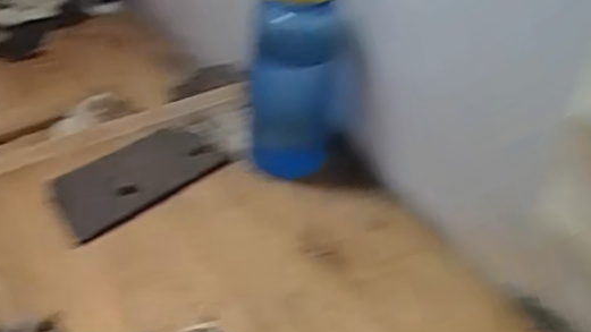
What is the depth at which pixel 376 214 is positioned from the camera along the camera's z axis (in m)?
0.596

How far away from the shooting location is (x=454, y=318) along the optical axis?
518mm

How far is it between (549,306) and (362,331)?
15.4cm

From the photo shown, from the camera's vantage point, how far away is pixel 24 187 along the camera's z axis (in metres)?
0.581

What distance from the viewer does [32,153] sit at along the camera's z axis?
632mm

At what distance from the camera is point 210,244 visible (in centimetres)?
54.6

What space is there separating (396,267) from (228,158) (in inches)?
7.94

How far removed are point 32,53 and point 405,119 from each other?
1.680ft

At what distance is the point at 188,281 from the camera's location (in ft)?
1.691

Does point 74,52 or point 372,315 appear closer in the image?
point 372,315

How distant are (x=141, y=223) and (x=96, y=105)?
7.82 inches

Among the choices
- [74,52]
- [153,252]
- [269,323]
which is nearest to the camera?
[269,323]

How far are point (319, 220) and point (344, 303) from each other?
3.48 inches

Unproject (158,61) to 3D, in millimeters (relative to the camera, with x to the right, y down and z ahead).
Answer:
(-205, -156, 944)

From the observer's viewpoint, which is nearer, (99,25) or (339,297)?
(339,297)

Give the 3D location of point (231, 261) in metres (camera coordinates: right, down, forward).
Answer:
(-0.053, 0.079, 0.531)

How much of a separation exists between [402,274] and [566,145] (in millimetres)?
191

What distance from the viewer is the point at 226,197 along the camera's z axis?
0.597m

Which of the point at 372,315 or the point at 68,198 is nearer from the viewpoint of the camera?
the point at 372,315

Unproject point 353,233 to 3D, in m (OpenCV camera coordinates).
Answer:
(0.052, 0.061, 0.574)

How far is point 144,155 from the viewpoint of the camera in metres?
0.615

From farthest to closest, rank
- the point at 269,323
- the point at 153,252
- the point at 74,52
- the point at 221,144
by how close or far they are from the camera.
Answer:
1. the point at 74,52
2. the point at 221,144
3. the point at 153,252
4. the point at 269,323

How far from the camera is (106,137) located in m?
0.650
